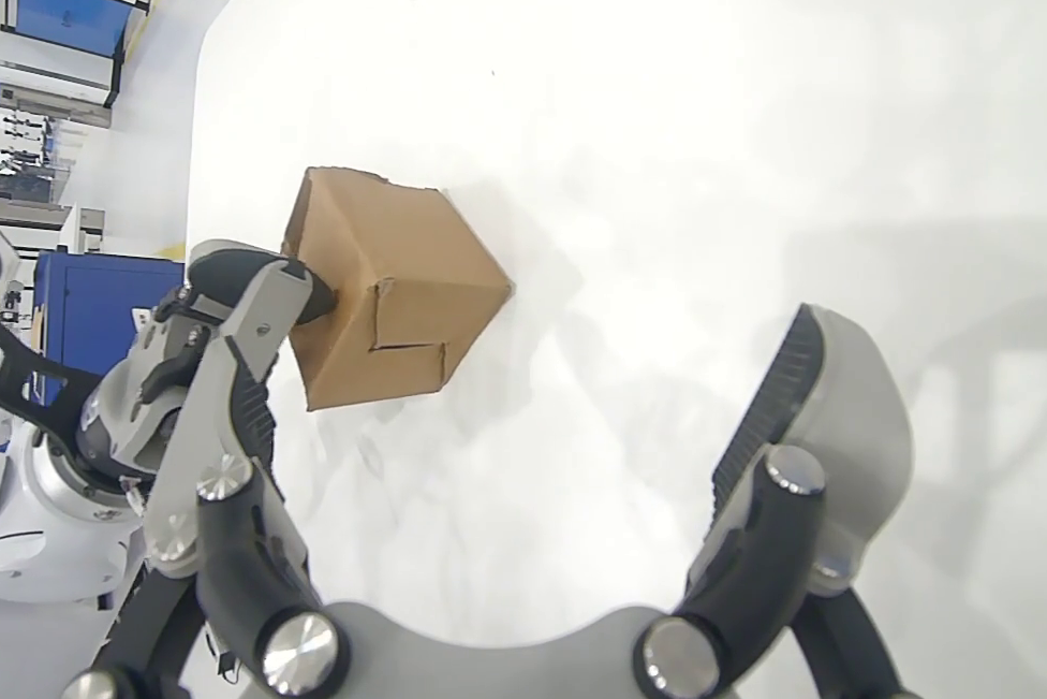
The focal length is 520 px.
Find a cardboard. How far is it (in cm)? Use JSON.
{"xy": [418, 286], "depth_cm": 22.0}
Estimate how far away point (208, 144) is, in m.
0.627
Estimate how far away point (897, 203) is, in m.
0.151
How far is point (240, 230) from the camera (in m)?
0.528
